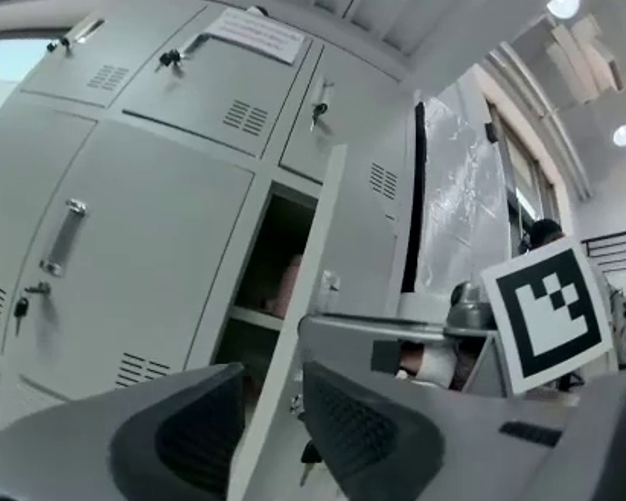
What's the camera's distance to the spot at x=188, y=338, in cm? Around 26.7 centimetres.
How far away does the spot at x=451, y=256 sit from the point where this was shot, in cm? That's 55.1 centimetres.
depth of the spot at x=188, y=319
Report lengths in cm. It's 27.1 centimetres away.
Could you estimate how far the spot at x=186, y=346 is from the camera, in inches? That's 10.4 inches.
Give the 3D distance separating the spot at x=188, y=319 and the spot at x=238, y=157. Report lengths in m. They're about 0.259 metres apart.
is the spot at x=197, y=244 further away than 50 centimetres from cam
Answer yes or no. No.
